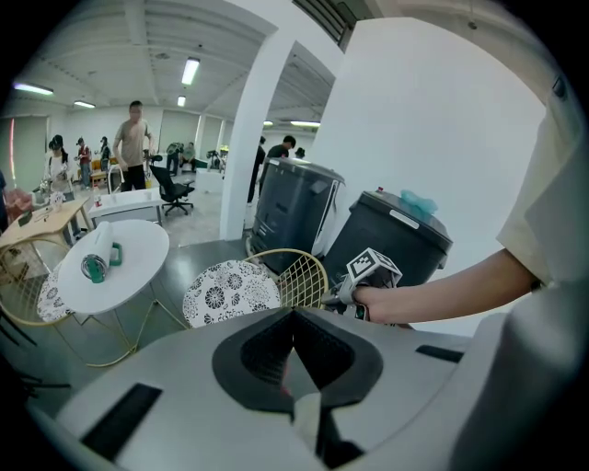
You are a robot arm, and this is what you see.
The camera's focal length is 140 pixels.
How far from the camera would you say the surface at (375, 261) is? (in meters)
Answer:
Roughly 0.240 meters.
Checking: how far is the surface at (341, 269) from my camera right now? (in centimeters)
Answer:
I'd say 78.2 centimeters.
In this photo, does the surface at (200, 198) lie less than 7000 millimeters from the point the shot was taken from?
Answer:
yes
